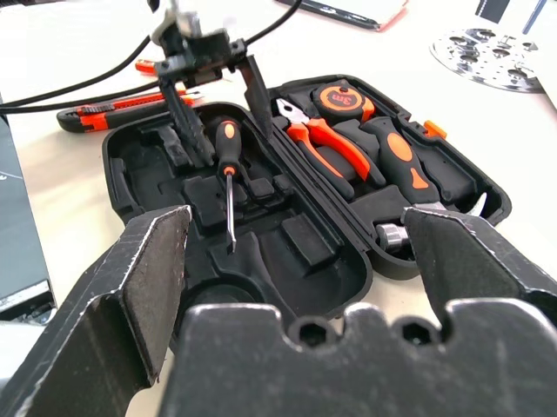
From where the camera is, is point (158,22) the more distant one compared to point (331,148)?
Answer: no
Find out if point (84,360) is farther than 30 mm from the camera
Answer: yes
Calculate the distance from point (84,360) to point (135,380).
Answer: about 14 mm
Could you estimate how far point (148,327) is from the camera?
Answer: about 67 mm
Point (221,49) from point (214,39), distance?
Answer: about 8 mm
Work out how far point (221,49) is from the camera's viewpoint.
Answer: about 257 mm
